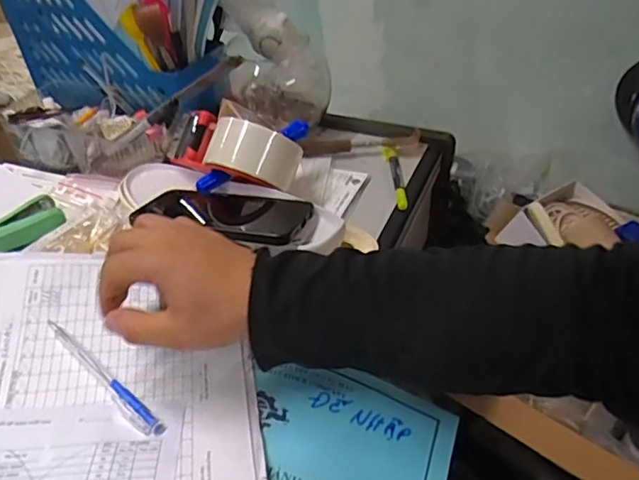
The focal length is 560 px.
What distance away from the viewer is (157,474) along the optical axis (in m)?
0.346

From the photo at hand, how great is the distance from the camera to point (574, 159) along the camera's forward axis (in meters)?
1.284

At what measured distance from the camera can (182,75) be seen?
0.629m

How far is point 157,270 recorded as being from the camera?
0.346 m

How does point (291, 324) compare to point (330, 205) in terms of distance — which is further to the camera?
point (330, 205)

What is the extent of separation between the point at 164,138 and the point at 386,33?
2.834 ft

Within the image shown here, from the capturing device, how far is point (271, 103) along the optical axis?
26.14 inches

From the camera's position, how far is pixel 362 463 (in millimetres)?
383

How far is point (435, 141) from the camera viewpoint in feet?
2.226

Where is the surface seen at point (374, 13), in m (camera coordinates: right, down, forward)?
(0.125, -0.514, 1.261)

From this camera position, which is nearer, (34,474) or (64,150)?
(34,474)

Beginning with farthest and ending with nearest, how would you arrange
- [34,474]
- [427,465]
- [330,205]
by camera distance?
[330,205], [427,465], [34,474]

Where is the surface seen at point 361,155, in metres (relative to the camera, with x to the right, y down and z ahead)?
(0.050, -0.102, 0.673)

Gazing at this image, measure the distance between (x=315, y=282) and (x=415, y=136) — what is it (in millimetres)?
378

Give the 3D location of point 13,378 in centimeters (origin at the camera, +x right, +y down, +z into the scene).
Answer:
(-22.4, 10.2, 40.4)

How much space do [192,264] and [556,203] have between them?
0.980 metres

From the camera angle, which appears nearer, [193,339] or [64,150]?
[193,339]

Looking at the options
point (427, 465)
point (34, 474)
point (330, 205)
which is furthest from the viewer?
point (330, 205)

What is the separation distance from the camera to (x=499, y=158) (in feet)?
4.365

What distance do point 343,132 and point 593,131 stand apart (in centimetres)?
77.6

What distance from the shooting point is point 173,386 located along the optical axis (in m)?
0.412

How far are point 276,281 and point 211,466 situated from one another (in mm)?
125

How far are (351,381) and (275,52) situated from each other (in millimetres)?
393
